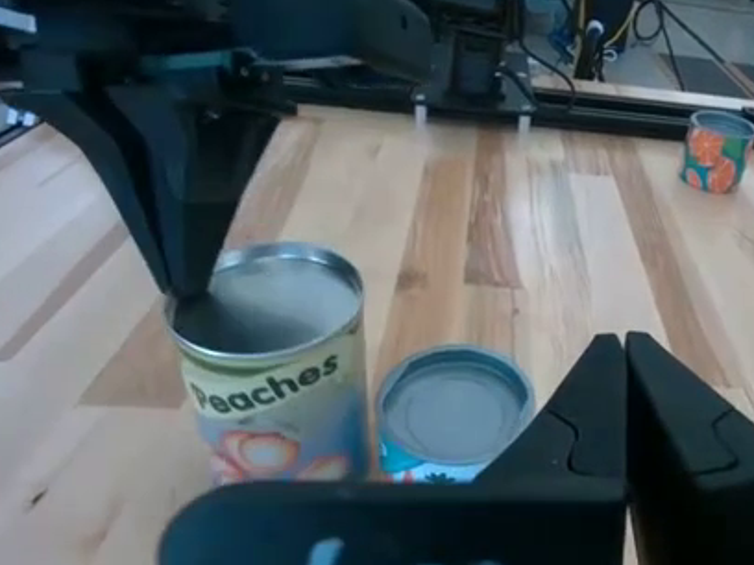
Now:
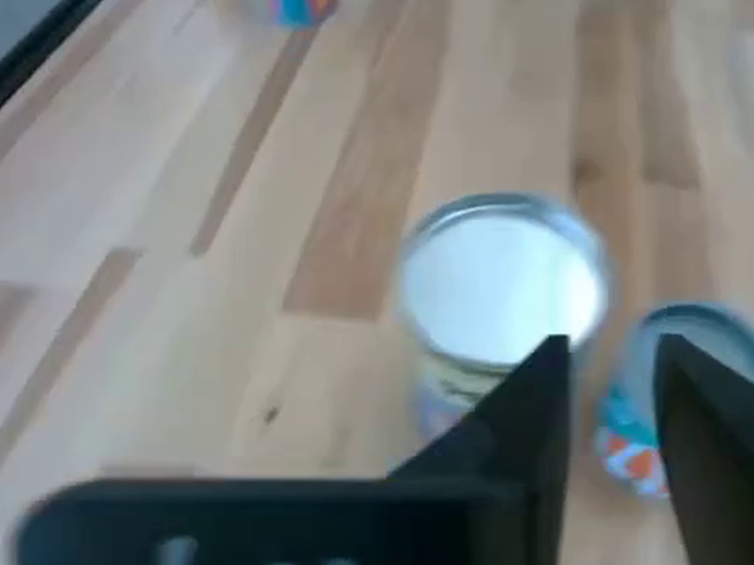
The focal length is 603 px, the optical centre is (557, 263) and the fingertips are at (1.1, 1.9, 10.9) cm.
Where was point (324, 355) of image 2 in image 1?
[115, 437]
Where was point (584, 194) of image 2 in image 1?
[406, 296]
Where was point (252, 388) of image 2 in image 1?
[25, 473]
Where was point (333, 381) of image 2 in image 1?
[120, 459]
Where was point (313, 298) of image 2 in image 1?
[116, 391]
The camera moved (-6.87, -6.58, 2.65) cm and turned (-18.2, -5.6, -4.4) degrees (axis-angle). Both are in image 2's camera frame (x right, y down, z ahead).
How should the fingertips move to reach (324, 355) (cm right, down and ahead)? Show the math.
Match in image 1: (115, 437)
Lens distortion: small
Without the rotation = (115, 437) rotated by (18.2, 5.6, 4.4) degrees = (207, 208)
Shift in y = 208 - 355 = -147 px
Pixels from centre = 208 - 263 = -55 px
Depth = (focal length * move down - pixels from centre * move ahead) / shift = (603 * (-6.58) - (-55) * 2.65) / (-147) = (-3967.74 - (-145.75)) / (-147) = -3821.99 / (-147) = 26.0 cm
Right of the camera = (x - centre x) * depth / focal length = (324 - 557) * 26.0 / 603 = -10.0 cm
Down from the camera = (y - centre y) * depth / focal length = (355 - 263) * 26.0 / 603 = 4.0 cm
Offset = (right, down, depth) - fingertips = (-10.0, 4.0, 26.0) - (1.1, 1.9, 10.9) = (-11.1, 2.1, 15.1) cm
Between the fingers? no
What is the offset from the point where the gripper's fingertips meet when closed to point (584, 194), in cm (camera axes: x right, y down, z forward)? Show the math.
Match in image 1: (406, 296)
Lens distortion: small
Without the rotation = (406, 296) rotated by (18.2, 5.6, 4.4) degrees = (469, 92)
Shift in x = 469 - 584 = -115 px
Pixels from centre = 469 - 557 = -88 px
Depth = (focal length * move right - pixels from centre * move ahead) / shift = (603 * (-6.87) - (-88) * 2.65) / (-115) = (-4142.61 - (-233.2)) / (-115) = -3909.41 / (-115) = 34.0 cm
Right of the camera = (x - centre x) * depth / focal length = (584 - 557) * 34.0 / 603 = 1.5 cm
Down from the camera = (y - centre y) * depth / focal length = (194 - 263) * 34.0 / 603 = -3.9 cm
Offset = (right, down, depth) - fingertips = (1.5, -3.9, 34.0) - (1.1, 1.9, 10.9) = (0.4, -5.8, 23.1) cm
Between the fingers? no
